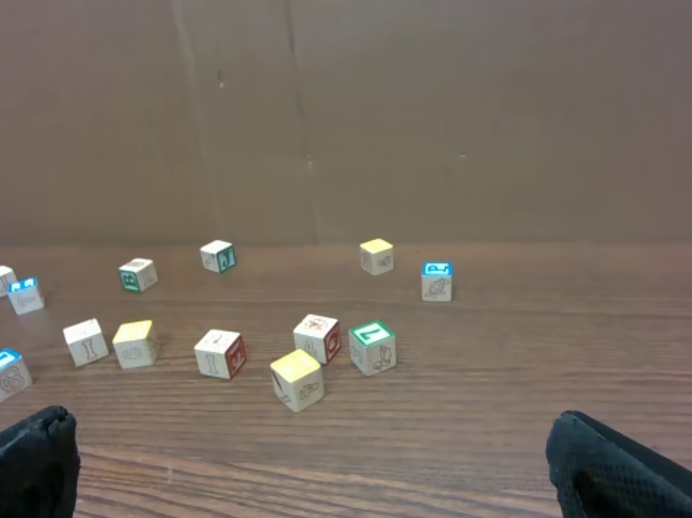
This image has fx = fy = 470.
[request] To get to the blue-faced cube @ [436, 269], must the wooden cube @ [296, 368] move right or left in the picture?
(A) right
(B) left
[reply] A
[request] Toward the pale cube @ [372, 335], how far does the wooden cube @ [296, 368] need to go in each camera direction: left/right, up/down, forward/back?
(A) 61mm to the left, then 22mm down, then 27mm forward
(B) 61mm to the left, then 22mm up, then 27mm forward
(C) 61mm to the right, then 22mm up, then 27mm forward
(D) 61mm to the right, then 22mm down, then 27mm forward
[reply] C
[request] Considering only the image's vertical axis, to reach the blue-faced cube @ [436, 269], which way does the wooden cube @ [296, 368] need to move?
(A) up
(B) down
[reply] A
